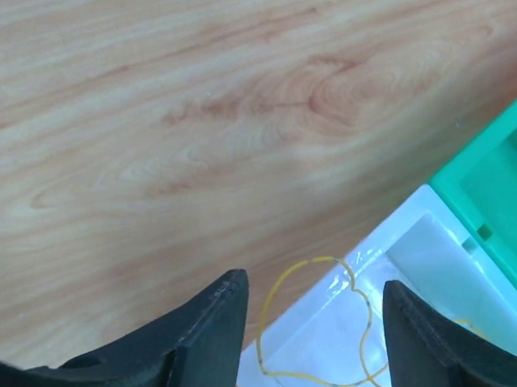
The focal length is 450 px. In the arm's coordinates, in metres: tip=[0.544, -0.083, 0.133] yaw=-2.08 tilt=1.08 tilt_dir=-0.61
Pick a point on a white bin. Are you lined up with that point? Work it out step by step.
White bin: at (449, 277)
Where the gripper would land, going straight down: (297, 291)
Gap right in the image ≈ 0.080 m
Gap up in the image ≈ 0.010 m
Image right, in the arm's axes = (cos(yaw), sin(yaw)) = (cos(-2.08), sin(-2.08)) = (-0.487, -0.873)
Image up, in the arm's axes = (-sin(yaw), cos(yaw)) = (0.873, -0.487)
Move = gap right × image right + gap up × image up = 0.080 × (-0.487, -0.873) + 0.010 × (0.873, -0.487) = (-0.030, -0.075) m
Goal = tip + move = (0.544, -0.083) + (-0.030, -0.075) = (0.514, -0.158) m
Distance to move = √((-0.030)² + (-0.075)²) = 0.081 m
Lined up (within 0.02 m)? 0.081 ≥ 0.02, so no
